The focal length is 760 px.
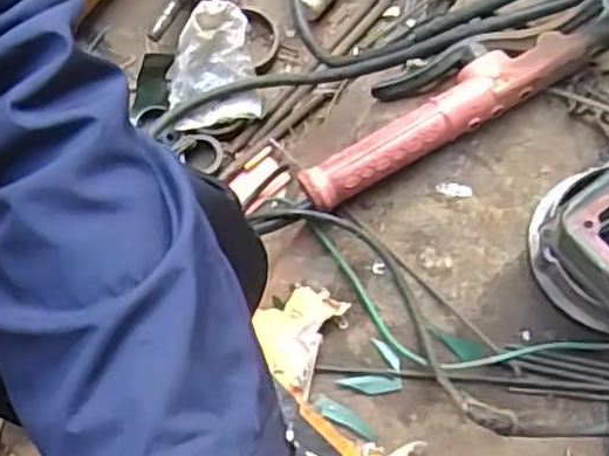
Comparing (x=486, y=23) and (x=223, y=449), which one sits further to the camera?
(x=486, y=23)

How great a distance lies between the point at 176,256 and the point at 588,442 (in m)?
0.46

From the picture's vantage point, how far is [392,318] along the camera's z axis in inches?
24.64

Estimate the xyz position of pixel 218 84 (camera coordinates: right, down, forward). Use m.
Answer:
(-0.093, -0.155, 0.808)

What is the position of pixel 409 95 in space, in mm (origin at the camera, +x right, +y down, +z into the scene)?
(90, -117, 684)

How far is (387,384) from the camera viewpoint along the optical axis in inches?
23.99

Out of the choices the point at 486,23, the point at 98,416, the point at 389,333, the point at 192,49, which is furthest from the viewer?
the point at 192,49

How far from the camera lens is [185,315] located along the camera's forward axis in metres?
0.26

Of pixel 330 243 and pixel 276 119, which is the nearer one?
pixel 330 243

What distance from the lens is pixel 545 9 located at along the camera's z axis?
68.3 centimetres

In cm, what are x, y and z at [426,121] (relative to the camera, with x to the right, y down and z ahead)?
(9.7, -8.7, 63.5)

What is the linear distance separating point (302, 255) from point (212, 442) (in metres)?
0.41

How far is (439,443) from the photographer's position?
1.968ft

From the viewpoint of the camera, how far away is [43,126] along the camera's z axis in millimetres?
248

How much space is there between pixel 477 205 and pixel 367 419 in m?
0.20

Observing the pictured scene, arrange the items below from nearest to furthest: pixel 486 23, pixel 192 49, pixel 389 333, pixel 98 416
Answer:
pixel 98 416
pixel 389 333
pixel 486 23
pixel 192 49

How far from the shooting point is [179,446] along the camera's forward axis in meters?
0.24

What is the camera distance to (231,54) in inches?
31.61

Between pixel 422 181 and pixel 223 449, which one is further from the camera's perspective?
pixel 422 181

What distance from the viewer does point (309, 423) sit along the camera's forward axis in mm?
585

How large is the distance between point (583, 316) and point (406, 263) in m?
0.14

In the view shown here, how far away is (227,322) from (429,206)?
404 mm

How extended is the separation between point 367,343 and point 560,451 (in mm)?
158
